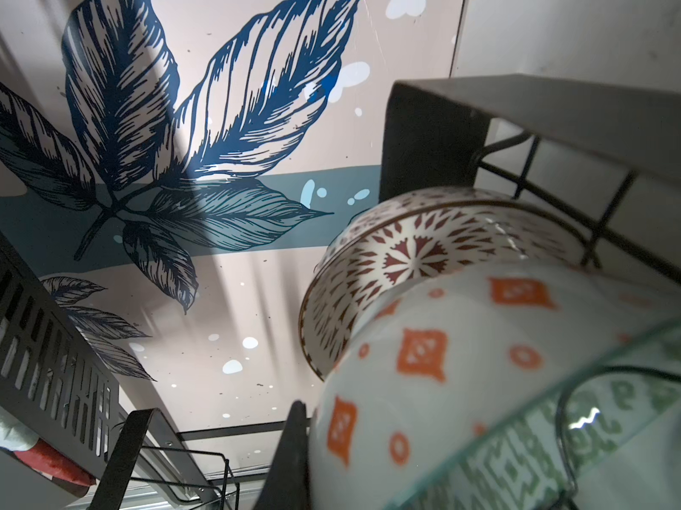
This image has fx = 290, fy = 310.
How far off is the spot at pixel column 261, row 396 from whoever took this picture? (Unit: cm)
48.6
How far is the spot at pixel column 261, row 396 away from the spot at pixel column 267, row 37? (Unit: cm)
47.8
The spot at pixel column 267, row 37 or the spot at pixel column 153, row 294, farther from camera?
spot at pixel column 153, row 294
